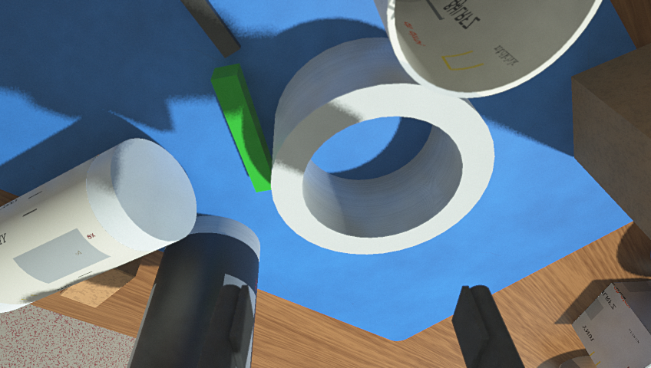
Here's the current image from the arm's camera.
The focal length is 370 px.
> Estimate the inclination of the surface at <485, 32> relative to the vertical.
approx. 2 deg
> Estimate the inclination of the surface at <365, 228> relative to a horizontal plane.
approx. 90 deg
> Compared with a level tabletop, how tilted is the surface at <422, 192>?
approx. 90 deg
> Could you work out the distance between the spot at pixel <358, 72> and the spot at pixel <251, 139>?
approx. 7.2cm
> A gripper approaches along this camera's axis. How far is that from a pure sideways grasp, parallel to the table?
approx. 48 deg
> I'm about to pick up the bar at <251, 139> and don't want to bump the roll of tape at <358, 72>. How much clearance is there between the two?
approx. 0.6cm
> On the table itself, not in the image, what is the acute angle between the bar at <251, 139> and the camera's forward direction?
approx. 5 deg
